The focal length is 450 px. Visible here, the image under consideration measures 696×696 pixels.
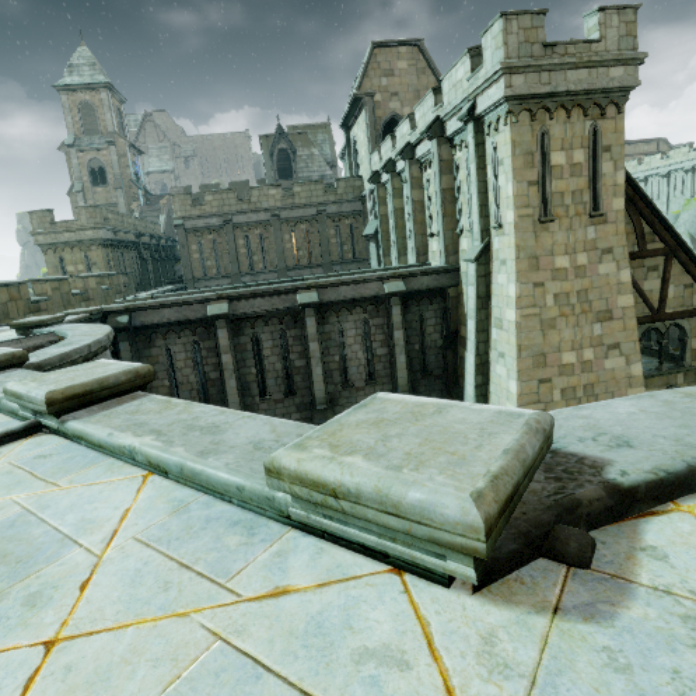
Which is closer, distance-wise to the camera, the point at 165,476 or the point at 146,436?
the point at 165,476

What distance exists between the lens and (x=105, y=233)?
29.0m

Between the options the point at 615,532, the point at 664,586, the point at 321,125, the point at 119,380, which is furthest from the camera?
the point at 321,125

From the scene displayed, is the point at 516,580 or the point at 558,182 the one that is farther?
the point at 558,182

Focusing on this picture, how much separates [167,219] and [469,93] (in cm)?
4173

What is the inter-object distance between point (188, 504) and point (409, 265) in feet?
61.0

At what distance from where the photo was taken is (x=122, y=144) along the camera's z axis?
4812 cm

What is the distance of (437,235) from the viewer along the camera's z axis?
18.9 metres

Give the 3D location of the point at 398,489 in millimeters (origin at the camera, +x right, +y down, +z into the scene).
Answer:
(174, 489, 1582)

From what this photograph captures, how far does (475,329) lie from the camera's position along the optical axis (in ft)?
49.0

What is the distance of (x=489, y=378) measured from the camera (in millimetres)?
15316

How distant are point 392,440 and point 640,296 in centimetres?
1803

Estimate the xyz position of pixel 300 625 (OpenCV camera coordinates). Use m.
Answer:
(-0.16, 0.93, 1.54)

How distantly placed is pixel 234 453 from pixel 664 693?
2.01 m

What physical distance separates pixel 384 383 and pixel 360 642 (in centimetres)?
1648

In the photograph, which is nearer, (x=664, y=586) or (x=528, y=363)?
(x=664, y=586)

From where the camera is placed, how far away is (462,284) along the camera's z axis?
55.5 feet

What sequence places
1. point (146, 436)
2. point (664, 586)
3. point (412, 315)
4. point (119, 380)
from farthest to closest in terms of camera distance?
point (412, 315), point (119, 380), point (146, 436), point (664, 586)

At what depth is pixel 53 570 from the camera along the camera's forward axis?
76.8 inches

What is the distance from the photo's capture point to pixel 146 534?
215 centimetres

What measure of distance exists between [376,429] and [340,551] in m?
0.53

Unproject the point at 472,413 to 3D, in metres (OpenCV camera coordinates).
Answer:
(0.59, 0.31, 2.13)

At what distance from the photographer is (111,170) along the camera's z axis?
47.8 metres
